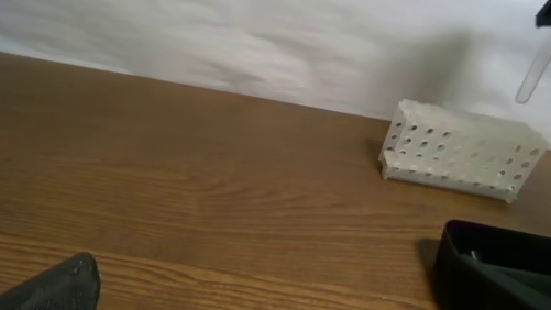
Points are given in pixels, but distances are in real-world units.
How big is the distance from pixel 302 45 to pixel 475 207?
0.352m

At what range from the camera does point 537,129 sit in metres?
0.642

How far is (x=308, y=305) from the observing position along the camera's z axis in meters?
0.296

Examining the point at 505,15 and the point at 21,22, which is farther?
the point at 21,22

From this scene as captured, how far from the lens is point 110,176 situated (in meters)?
0.390

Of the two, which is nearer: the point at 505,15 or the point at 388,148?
the point at 388,148

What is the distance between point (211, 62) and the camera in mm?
612

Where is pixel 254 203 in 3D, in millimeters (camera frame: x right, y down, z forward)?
(-23, 53, 393)

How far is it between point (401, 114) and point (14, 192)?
44.8cm

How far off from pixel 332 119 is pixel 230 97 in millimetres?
181

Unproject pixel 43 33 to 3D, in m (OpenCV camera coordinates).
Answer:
(-0.401, -0.210, 0.599)

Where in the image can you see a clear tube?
(533, 65)

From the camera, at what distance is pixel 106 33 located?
0.594 metres

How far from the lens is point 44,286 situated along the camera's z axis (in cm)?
7.8

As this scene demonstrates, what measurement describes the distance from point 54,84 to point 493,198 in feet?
2.203

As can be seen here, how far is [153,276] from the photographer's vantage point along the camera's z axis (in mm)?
293

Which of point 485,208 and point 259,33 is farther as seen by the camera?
point 259,33

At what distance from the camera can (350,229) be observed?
1.260 feet
